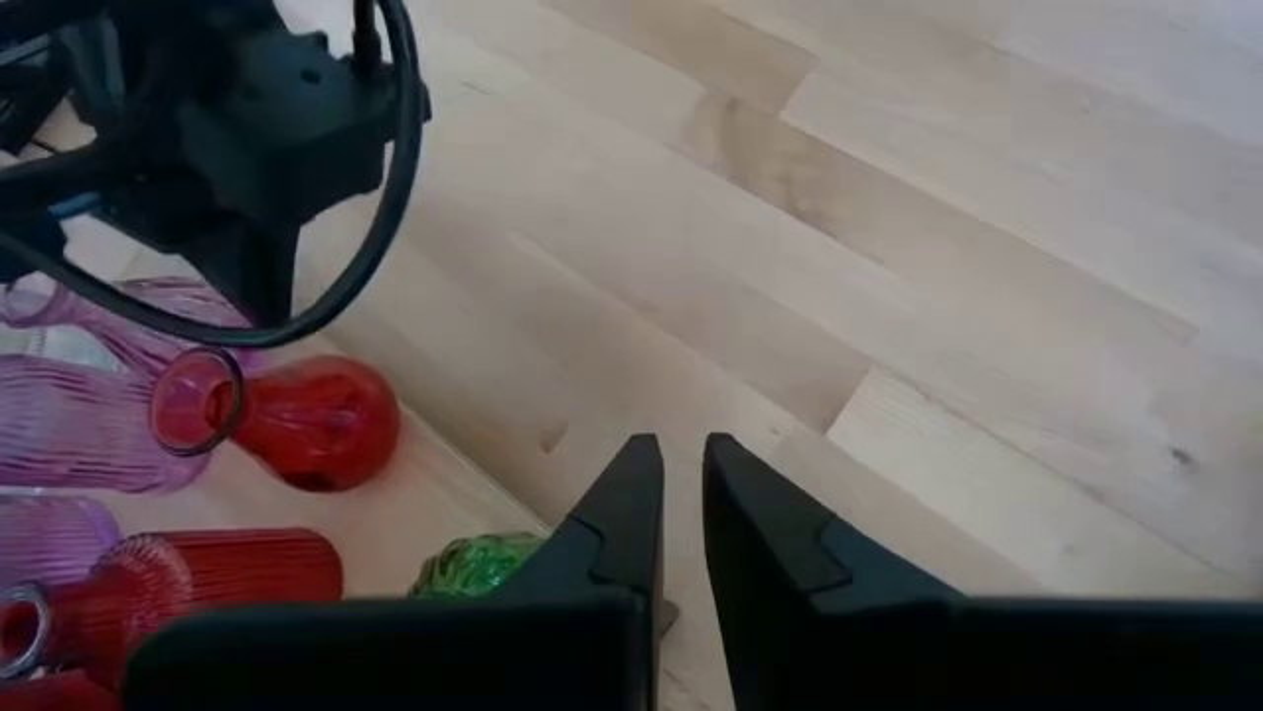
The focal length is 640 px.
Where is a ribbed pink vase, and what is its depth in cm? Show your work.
Position in the image: (75, 441)
Edges: (99, 487), (105, 371)
Apparent span = √((105 - 99)² + (487 - 371)²) = 116 px
True span ≈ 6.0 cm
Distance from the camera = focal length × true span / apparent span = 640 × 6.0 / 116 = 33.1 cm
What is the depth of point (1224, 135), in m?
0.311
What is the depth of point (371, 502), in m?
0.329
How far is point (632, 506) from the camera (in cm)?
7.6
